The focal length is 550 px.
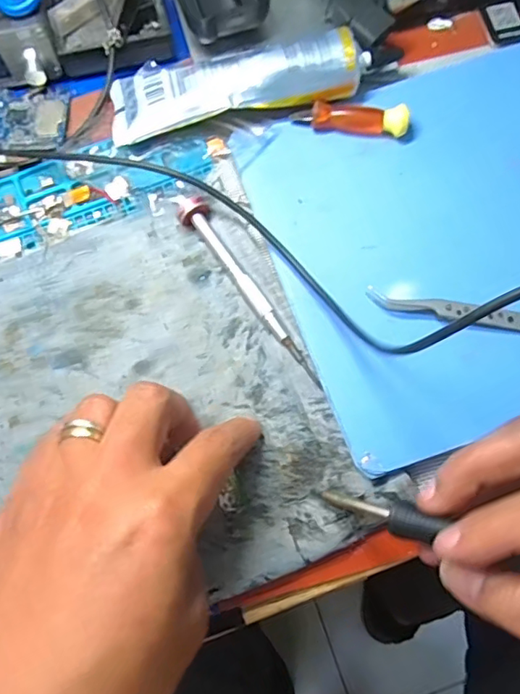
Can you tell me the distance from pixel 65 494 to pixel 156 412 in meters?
0.046

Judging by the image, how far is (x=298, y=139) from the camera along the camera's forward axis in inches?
12.59

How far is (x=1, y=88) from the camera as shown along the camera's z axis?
0.339 metres

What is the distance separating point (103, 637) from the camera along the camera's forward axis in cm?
16.9

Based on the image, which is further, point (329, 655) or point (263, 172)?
point (329, 655)

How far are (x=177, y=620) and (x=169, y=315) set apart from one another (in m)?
0.153

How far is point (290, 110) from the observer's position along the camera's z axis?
0.316 m

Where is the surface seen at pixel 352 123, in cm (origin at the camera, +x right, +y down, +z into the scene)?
(5.3, -12.8, 31.4)

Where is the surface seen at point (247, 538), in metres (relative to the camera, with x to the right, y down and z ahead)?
(-0.006, 0.090, 0.256)

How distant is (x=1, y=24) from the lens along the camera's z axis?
313 millimetres

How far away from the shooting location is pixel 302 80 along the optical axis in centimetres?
30.4

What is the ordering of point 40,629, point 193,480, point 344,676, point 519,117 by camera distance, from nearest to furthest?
point 40,629 → point 193,480 → point 519,117 → point 344,676

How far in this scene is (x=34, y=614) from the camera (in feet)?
0.560

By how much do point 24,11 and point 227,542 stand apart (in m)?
0.312

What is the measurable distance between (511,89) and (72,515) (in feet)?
1.137

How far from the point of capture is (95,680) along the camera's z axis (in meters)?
0.165

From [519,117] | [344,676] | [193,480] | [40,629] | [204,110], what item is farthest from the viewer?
[344,676]

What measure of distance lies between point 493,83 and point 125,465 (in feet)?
1.033

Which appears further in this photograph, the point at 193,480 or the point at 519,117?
the point at 519,117

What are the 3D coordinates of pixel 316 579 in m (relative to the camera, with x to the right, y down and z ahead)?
(0.027, 0.111, 0.262)

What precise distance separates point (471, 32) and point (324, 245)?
0.179 meters

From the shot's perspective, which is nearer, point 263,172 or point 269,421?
point 269,421

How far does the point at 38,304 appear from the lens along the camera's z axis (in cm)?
29.7
